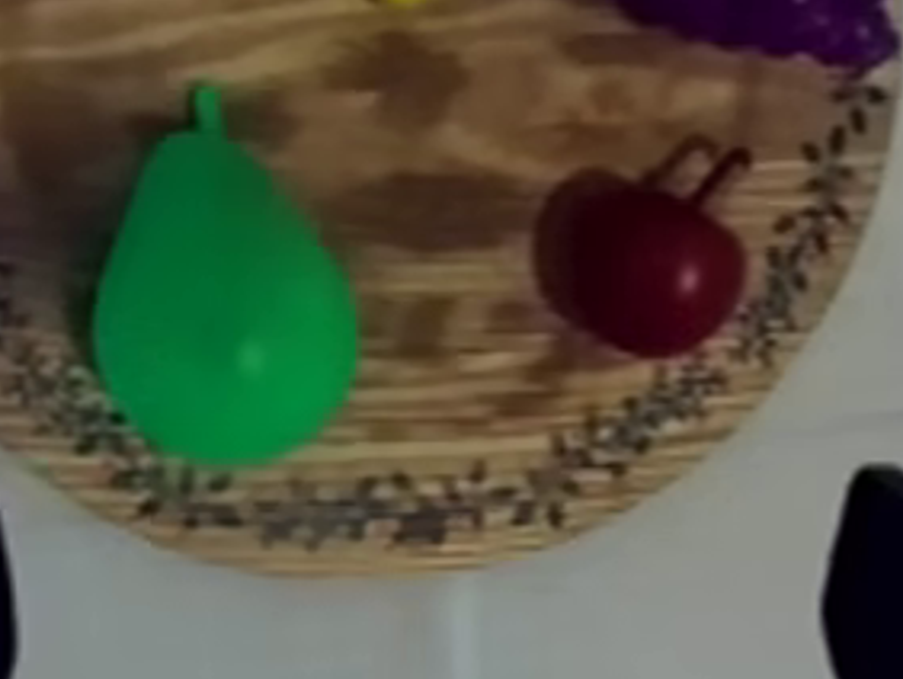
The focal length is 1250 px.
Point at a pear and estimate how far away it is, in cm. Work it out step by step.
Location: (222, 309)
Endpoints: (132, 200), (307, 441)
Size in pixels = sqrt((307 - 132)^2 + (441 - 200)^2) = 298 px
Physical size ≈ 7.8 cm
Distance from the camera = focal length * physical size / size in pixels = 1250 * 7.8 / 298 = 32.7 cm
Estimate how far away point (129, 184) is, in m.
0.34
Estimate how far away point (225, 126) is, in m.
0.35
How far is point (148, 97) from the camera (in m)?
0.34
